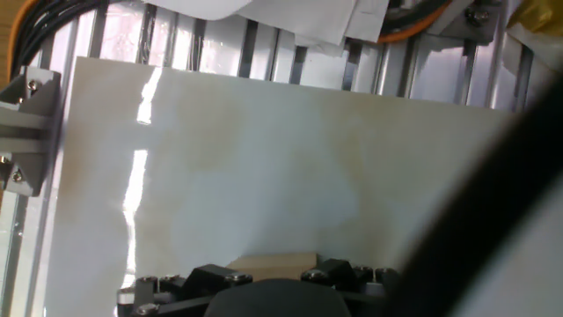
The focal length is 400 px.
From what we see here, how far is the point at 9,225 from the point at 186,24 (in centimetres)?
21.6

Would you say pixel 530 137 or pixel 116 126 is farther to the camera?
pixel 116 126

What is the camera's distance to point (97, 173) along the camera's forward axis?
1.023ft

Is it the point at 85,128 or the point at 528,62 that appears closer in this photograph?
the point at 528,62

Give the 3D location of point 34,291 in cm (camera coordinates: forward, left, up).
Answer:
(31.8, 19.9, -10.9)

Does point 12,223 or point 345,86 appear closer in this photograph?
point 345,86

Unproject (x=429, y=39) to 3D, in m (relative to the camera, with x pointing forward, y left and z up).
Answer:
(0.289, -0.105, 0.084)

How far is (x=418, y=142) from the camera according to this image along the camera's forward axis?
288mm

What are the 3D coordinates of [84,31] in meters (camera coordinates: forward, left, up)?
(0.315, 0.157, 0.098)

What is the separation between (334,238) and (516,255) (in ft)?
0.417

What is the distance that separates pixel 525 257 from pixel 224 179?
22.2 cm

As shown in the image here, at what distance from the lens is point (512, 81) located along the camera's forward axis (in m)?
0.284

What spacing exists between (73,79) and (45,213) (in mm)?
108

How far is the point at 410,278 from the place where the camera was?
288 mm

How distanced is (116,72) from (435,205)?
0.260 metres

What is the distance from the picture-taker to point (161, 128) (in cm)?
30.7

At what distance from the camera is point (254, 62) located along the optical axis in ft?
0.992

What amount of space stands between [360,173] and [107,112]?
20.0 centimetres

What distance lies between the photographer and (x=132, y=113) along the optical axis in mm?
309

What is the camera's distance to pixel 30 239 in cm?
31.9

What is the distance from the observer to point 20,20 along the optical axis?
0.314 meters
